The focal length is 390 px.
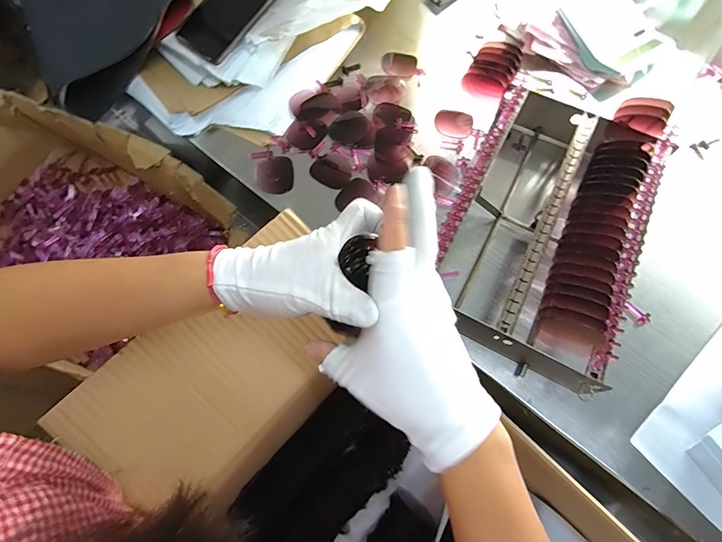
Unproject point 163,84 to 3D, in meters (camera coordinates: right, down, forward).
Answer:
(-0.276, -0.260, 0.544)

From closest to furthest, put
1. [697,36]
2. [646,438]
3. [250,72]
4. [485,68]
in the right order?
[646,438]
[485,68]
[250,72]
[697,36]

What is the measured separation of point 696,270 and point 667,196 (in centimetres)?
10.0

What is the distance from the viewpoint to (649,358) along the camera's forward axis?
41.9 centimetres

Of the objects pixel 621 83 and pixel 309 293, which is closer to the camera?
pixel 309 293

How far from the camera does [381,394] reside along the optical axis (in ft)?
0.781

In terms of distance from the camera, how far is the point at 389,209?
0.228 m

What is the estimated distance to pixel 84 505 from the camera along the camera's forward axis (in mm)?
230

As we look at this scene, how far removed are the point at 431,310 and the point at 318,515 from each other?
335 millimetres

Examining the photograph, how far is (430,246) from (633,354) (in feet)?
1.062

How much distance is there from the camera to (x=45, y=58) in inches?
22.39

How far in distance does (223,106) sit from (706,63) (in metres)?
0.705

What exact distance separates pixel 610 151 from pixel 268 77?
0.431 metres

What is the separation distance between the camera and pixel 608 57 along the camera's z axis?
55.8 cm

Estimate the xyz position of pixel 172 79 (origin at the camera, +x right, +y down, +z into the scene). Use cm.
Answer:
(-26.0, -26.5, 53.9)

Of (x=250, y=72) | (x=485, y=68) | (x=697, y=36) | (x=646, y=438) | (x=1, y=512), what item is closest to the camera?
(x=1, y=512)

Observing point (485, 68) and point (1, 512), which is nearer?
point (1, 512)

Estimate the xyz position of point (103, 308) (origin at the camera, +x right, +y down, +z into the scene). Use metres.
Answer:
(-0.175, 0.026, 0.266)

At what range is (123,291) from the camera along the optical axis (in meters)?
0.266

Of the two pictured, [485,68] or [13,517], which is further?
[485,68]

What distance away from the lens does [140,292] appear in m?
0.269

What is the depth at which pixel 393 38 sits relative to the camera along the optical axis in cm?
60.5

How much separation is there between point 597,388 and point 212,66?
1.868 feet
